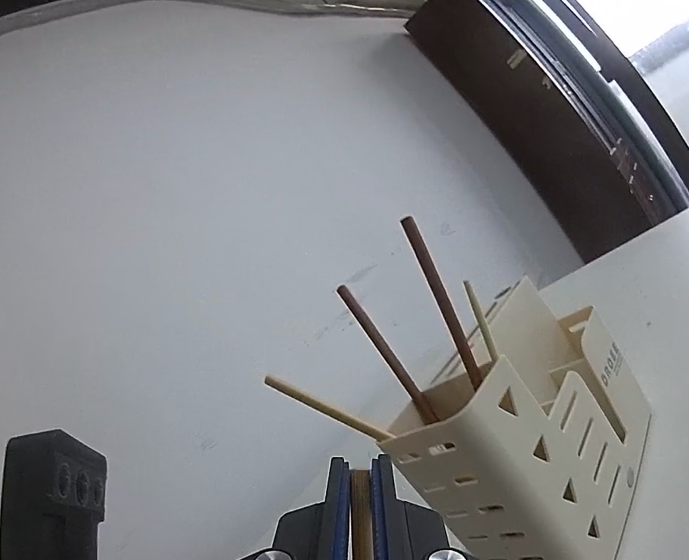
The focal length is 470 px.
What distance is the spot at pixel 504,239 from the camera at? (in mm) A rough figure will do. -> 1856
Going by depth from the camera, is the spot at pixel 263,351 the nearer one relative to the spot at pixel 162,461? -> nope
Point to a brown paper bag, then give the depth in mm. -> not in frame
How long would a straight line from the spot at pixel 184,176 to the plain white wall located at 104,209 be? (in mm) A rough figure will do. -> 238
